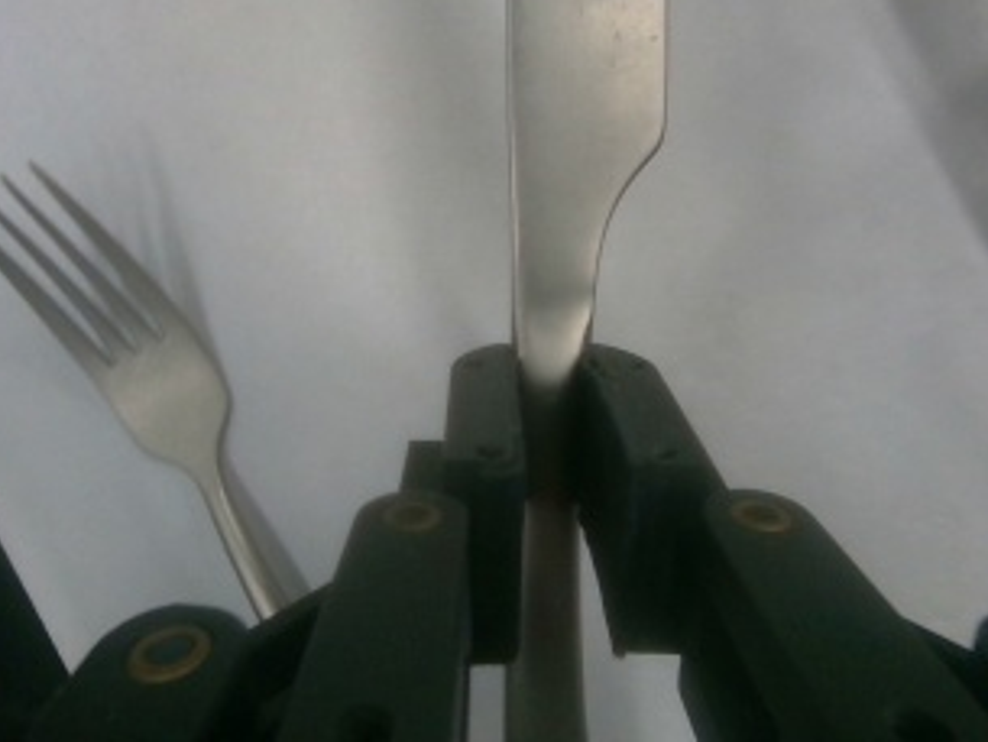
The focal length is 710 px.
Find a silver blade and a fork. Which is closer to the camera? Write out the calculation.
Silver blade: pixel (587, 8), depth ≈ 7.9 cm
Fork: pixel (150, 364), depth ≈ 15.0 cm
Depths: 7.9 < 15.0
Answer: silver blade
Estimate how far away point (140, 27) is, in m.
0.151
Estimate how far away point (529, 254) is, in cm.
8.2
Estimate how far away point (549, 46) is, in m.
0.078
